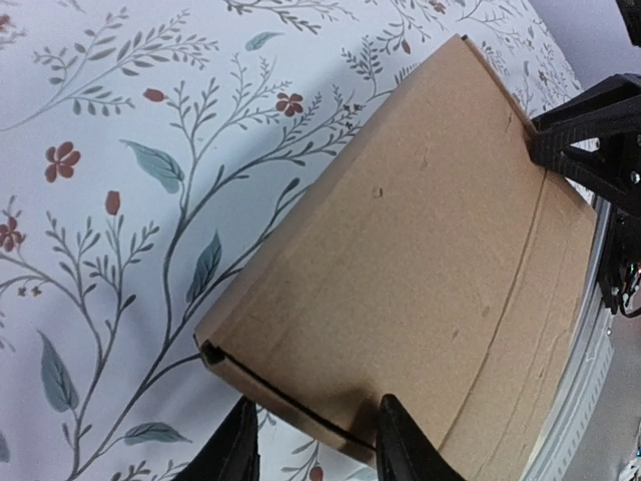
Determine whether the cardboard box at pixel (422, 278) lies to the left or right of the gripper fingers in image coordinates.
Right.

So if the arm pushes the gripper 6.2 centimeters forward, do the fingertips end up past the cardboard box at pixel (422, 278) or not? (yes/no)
Yes.

